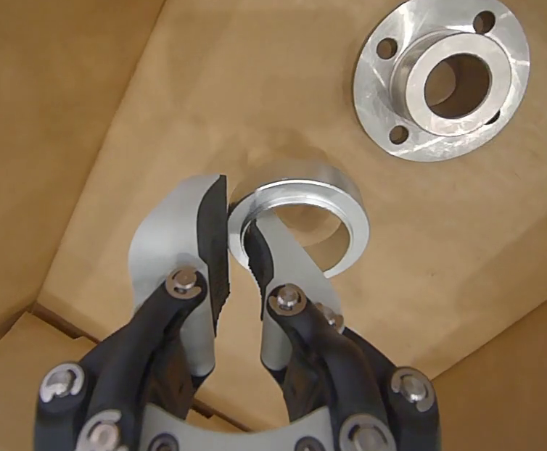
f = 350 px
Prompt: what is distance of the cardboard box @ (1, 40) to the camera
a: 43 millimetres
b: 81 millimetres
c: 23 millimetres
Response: b

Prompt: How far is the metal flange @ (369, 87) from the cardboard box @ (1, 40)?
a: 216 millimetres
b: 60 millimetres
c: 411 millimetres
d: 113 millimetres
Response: d

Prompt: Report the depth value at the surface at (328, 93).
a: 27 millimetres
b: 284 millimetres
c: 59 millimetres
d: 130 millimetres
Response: d

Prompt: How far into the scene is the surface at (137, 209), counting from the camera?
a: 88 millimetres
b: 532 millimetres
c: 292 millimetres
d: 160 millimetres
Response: d

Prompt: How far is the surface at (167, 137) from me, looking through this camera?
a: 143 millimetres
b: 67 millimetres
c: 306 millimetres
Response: a

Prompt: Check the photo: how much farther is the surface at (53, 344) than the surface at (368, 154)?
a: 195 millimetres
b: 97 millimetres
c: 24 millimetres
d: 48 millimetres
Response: d

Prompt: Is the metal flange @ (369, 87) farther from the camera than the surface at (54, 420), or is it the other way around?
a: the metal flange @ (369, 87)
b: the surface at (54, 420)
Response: a

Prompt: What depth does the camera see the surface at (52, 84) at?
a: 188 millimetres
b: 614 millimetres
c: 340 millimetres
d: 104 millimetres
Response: d

